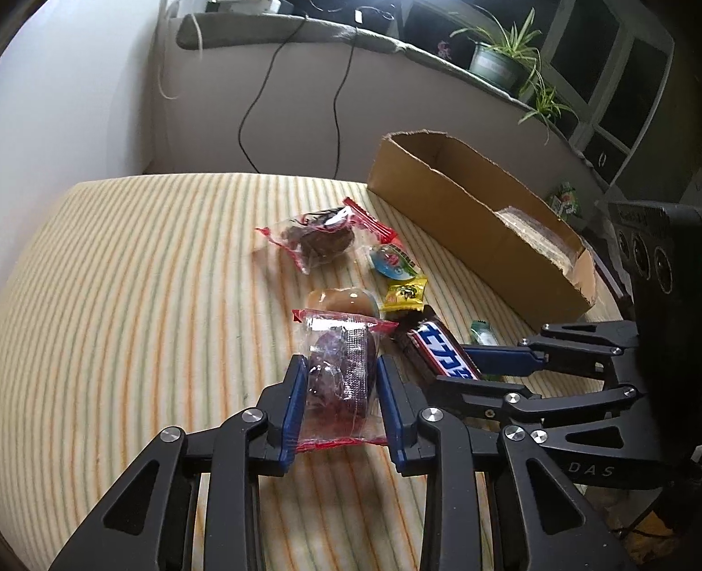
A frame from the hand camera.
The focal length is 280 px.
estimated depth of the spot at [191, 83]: 34 centimetres
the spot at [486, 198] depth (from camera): 34 centimetres
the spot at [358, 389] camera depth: 11 centimetres
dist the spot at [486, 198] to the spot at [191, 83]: 54 centimetres
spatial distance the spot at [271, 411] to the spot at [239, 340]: 7 centimetres
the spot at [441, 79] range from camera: 45 centimetres
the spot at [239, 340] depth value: 14 centimetres
